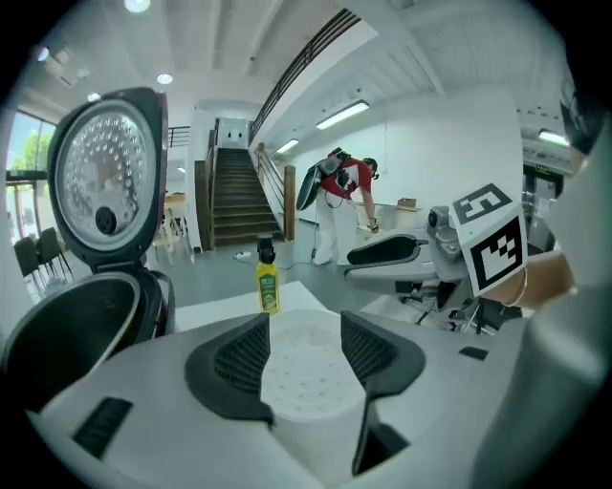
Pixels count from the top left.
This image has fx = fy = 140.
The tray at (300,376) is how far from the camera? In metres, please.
0.20
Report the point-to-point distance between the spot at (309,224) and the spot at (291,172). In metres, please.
1.74
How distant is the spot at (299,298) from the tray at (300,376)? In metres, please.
0.23
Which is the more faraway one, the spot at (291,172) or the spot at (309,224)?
spot at (309,224)
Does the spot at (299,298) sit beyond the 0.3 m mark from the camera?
Yep
